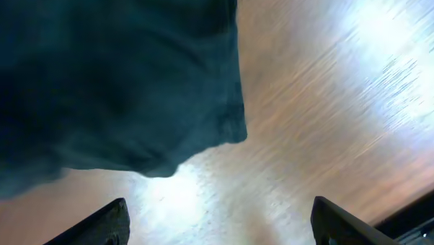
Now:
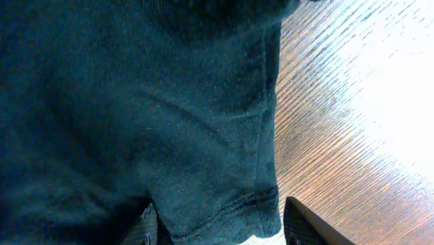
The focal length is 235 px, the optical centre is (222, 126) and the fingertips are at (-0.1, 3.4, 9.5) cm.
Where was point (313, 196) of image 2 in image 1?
[279, 121]
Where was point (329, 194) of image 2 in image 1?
[291, 119]
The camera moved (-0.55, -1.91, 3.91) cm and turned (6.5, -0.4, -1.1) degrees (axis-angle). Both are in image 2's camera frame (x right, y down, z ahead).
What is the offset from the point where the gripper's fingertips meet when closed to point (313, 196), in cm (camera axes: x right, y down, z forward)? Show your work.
Same point in image 1: (279, 121)
Lens distortion: small
Corrected for the turn = (279, 121) rotated by (-6.5, 0.4, 1.1) degrees = (281, 149)
Parallax in y = 149 - 196 = -47 px
Pixels from centre = 149 - 126 = 23 px
Depth = (focal length * move down - pixels from centre * move ahead) / parallax = (235 * (-1.91) - 23 * 3.91) / (-47) = (-448.85 - 89.93) / (-47) = -538.78 / (-47) = 11.5 cm
Right of the camera = (x - centre x) * depth / focal length = (313 - 222) * 11.5 / 235 = 4.5 cm
Down from the camera = (y - centre y) * depth / focal length = (196 - 126) * 11.5 / 235 = 3.4 cm
From the fingertips = (right, down, depth) - fingertips = (4.5, 3.4, 11.5) - (-0.1, 3.4, 9.5) = (4.6, 0.0, 2.0) cm
Between the fingers? no
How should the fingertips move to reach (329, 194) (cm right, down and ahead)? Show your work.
Same point in image 1: (291, 119)
Lens distortion: small
Corrected for the turn = (291, 119) rotated by (-6.5, 0.4, 1.1) degrees = (293, 147)
Parallax in y = 147 - 194 = -47 px
Pixels from centre = 147 - 126 = 21 px
Depth = (focal length * move down - pixels from centre * move ahead) / parallax = (235 * (-1.91) - 21 * 3.91) / (-47) = (-448.85 - 82.11) / (-47) = -530.96 / (-47) = 11.3 cm
Right of the camera = (x - centre x) * depth / focal length = (329 - 222) * 11.3 / 235 = 5.1 cm
Down from the camera = (y - centre y) * depth / focal length = (194 - 126) * 11.3 / 235 = 3.3 cm
From the fingertips = (right, down, depth) - fingertips = (5.1, 3.3, 11.3) - (-0.1, 3.4, 9.5) = (5.2, -0.1, 1.8) cm
Between the fingers? no
